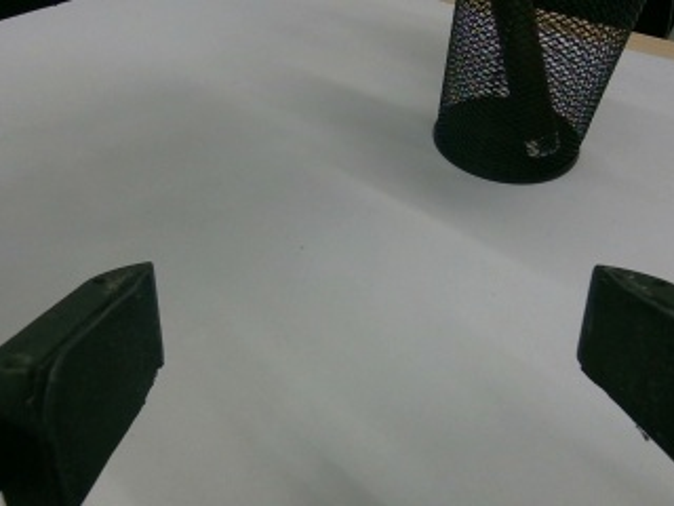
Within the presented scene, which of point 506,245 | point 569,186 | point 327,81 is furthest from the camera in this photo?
point 327,81

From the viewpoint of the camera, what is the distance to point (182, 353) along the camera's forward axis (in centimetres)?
18.0

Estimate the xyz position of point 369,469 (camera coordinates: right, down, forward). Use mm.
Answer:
(11, 71, 150)

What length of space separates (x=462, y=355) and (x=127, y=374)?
5.32 inches

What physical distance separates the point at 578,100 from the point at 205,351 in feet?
0.670

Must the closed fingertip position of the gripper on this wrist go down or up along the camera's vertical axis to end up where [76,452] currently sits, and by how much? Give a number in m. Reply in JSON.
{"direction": "down", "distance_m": 0.020}

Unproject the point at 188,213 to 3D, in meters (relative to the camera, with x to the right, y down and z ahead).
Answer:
(-0.077, -0.020, 0.234)

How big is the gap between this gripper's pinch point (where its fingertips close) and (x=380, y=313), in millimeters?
83

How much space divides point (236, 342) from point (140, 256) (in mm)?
71

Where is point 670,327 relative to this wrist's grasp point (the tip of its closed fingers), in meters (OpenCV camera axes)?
(0.046, 0.005, -0.040)

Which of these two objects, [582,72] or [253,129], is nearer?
[582,72]

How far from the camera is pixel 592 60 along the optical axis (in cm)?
20.5

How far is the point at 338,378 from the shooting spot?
0.172 m

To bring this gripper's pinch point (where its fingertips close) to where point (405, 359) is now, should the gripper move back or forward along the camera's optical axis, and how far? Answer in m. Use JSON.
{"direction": "forward", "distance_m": 0.065}

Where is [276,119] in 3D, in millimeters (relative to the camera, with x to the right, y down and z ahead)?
(-39, -86, 295)

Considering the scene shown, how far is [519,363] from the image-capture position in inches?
6.91

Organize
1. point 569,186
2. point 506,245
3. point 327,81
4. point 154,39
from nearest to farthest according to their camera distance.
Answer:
point 506,245, point 569,186, point 327,81, point 154,39

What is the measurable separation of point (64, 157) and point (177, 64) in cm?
12.6

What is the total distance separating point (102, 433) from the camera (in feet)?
0.215

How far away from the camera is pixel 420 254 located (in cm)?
21.4

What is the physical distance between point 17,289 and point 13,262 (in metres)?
0.019

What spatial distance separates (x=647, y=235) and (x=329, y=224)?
6.01 inches

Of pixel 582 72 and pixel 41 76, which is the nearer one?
pixel 582 72

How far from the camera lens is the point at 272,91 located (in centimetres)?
31.9

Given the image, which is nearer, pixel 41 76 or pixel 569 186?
pixel 569 186

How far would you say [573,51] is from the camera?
0.656 feet

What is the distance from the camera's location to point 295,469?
0.493ft
